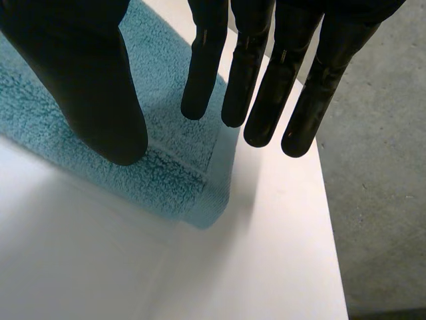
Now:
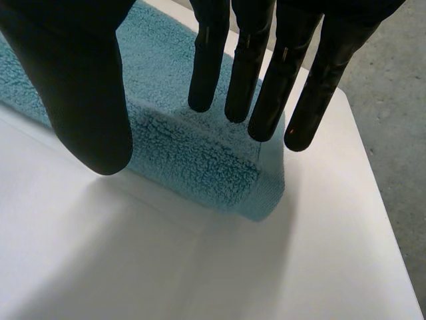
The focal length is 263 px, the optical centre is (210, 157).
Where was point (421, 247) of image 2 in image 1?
[351, 231]
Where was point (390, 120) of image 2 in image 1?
[342, 119]
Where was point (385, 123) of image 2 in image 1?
[337, 121]
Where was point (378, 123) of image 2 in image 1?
[331, 121]
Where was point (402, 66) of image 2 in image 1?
[358, 71]
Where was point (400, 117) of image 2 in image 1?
[350, 117]
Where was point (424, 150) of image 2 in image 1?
[365, 149]
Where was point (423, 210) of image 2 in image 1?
[357, 200]
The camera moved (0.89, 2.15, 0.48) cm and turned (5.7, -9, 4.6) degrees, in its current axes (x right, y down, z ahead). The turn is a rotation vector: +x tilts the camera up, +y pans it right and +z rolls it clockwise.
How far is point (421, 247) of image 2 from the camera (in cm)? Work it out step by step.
Match in image 1: (351, 231)
Lens distortion: small
Corrected for the turn = (351, 231) rotated by (-5.7, 9, -4.6) degrees = (424, 255)
Disparity in y = 255 - 247 = 8 px, too small to triangulate
Depth ≈ 67.1 cm
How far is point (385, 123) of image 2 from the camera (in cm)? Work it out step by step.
Match in image 1: (337, 121)
Lens distortion: small
Corrected for the turn = (337, 121) rotated by (-5.7, 9, -4.6) degrees = (388, 133)
Disparity in y = 133 - 123 = 10 px
Pixels from centre = 133 - 157 = -24 px
Depth = (focal length * move down - pixels from centre * move ahead) / disparity = (263 * 2.15 - (-24) * 0.48) / 10 = (565.45 - (-11.52)) / 10 = 576.97 / 10 = 57.7 cm
